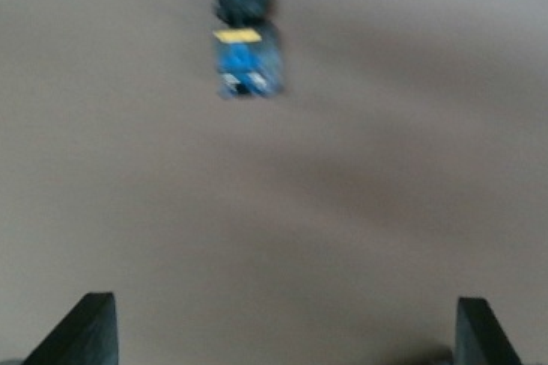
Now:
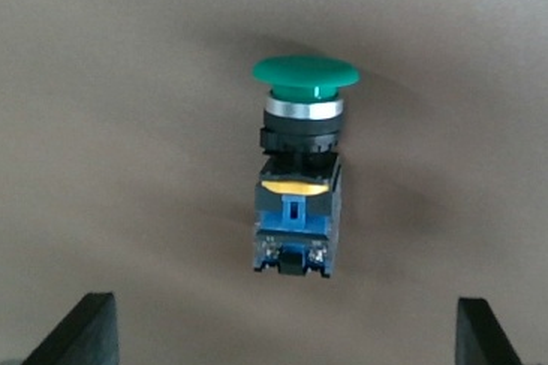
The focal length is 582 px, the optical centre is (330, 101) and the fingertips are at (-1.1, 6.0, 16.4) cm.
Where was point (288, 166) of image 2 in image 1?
[235, 27]
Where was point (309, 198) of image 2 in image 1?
[249, 45]
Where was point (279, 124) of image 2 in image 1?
[226, 1]
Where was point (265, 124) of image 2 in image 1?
[217, 2]
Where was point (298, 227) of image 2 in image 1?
[246, 66]
